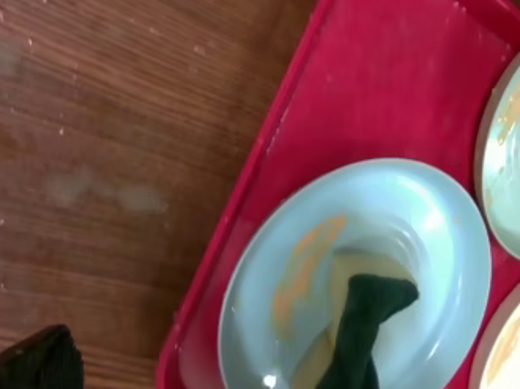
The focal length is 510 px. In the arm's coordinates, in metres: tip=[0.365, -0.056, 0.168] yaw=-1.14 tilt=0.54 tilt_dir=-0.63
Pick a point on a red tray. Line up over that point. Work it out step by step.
Red tray: at (415, 38)
Going straight down, the gripper lands at: (166, 174)
Offset right in the image: about 0.142 m
Offset up in the image: about 0.069 m
Image right, in the arm's axes = (cos(yaw), sin(yaw)) = (cos(-1.14), sin(-1.14)) = (0.418, -0.909)
Image up, in the arm's axes = (-sin(yaw), cos(yaw)) = (0.909, 0.418)
Move = offset right * image right + offset up * image up = 0.142 * (0.418, -0.909) + 0.069 * (0.909, 0.418) = (0.122, -0.100) m
Target = tip + move = (0.365, -0.056) + (0.122, -0.100) = (0.487, -0.156) m
Distance to move = sqrt(0.122^2 + (-0.100)^2) = 0.158 m
Lined up to begin with (within 0.02 m)? 0.158 >= 0.02, so no
